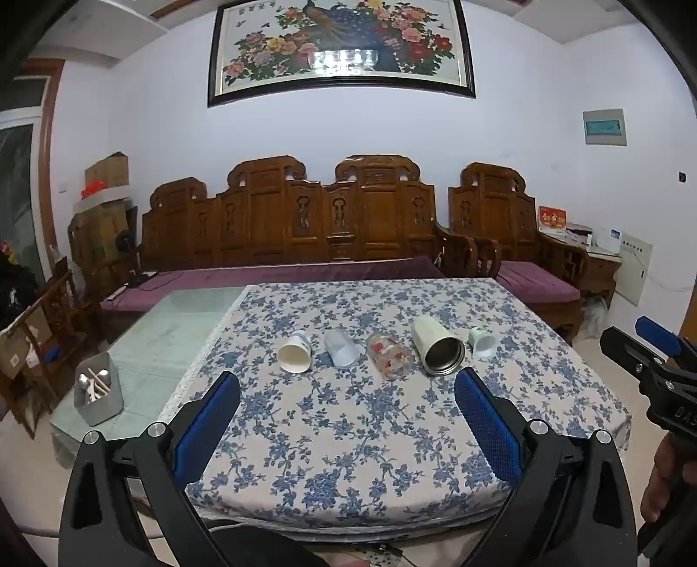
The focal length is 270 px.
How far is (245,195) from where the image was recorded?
1554mm

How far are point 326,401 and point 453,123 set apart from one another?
1.771 m

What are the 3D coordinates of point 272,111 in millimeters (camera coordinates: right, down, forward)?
(-491, -1192, 1372)

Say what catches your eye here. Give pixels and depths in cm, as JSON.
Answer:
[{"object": "tablecloth", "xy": [349, 458], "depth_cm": 35.2}]

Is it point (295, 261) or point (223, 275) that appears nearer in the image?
point (223, 275)

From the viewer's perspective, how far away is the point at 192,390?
1.549 feet

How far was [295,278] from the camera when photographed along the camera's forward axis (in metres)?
1.378

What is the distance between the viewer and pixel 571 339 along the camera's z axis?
3.903 ft

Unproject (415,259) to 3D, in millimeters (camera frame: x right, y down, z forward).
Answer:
(400, -222, 1556)

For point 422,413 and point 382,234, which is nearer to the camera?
point 422,413

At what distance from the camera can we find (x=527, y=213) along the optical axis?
1.520 m

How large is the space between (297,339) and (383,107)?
155.1 centimetres

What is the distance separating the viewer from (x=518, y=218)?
1534mm

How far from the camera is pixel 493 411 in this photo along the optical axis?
0.078 metres

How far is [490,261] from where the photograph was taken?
1.179 m

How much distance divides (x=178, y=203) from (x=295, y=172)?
2.920ft

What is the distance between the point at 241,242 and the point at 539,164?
2.212 m

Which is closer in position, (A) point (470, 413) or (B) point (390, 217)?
(A) point (470, 413)
